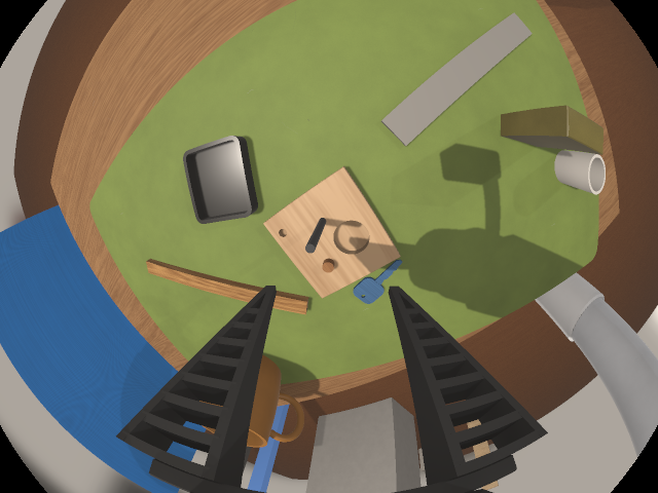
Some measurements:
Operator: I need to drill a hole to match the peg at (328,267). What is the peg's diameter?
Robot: Approximately 1.0 cm.
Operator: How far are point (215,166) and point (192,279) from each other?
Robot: Approximately 12.5 cm.
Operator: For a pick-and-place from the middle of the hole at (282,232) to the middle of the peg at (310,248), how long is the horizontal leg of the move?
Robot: Approximately 3.5 cm.
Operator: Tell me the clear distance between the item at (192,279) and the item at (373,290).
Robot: Approximately 4.4 cm.
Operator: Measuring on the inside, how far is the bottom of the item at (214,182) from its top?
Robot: Approximately 1.0 cm.
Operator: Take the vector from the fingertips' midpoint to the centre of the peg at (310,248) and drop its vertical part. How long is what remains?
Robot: Approximately 1.9 cm.
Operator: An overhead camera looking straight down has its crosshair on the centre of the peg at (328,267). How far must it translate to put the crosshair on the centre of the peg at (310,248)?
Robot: Approximately 3.7 cm.
